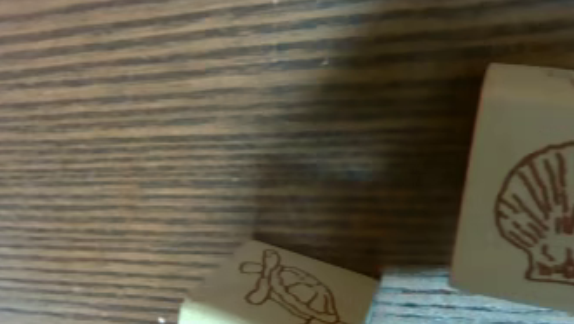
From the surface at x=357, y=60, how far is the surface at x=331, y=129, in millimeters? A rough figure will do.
14 mm

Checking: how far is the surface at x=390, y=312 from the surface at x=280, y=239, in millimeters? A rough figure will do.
28 mm

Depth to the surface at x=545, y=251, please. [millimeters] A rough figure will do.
73 mm

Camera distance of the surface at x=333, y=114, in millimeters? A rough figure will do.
111 mm

